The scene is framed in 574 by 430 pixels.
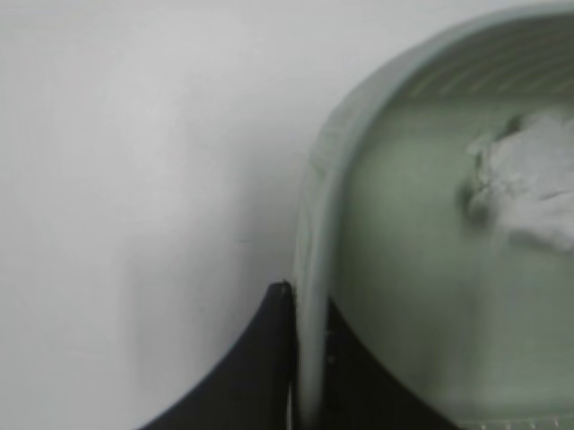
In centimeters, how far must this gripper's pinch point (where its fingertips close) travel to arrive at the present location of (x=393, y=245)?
7.0

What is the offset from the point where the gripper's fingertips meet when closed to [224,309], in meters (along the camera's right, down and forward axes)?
(-0.031, 0.014, 0.081)

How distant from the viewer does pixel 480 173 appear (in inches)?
6.89

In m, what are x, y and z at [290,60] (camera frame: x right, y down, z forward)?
(0.001, -0.060, 0.191)

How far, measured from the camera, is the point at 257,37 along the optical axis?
0.188 m

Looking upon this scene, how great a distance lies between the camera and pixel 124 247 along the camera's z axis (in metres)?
0.191

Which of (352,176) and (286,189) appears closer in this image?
(352,176)

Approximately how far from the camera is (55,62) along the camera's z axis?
0.179m

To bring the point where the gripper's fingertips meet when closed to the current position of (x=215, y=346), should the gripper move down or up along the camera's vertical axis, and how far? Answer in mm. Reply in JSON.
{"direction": "down", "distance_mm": 31}

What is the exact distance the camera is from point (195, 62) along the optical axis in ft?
0.611

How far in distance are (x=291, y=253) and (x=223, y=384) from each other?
0.129 metres

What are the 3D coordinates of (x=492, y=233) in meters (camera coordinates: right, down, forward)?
(0.082, 0.013, 0.177)

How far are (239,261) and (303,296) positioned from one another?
0.094m

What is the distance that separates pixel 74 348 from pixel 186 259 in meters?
0.061

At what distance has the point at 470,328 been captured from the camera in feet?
0.597

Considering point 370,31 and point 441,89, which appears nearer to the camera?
point 441,89

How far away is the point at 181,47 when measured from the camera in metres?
0.185

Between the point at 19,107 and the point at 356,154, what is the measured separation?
13.7 centimetres

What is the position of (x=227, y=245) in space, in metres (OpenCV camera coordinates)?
(-0.027, 0.020, 0.197)

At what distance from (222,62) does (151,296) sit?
107 mm

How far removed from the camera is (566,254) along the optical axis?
0.177 meters

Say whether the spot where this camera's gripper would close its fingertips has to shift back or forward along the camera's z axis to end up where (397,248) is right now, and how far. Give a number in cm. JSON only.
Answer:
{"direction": "forward", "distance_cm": 5.5}

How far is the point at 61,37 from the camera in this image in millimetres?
179

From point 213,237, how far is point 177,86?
67 mm
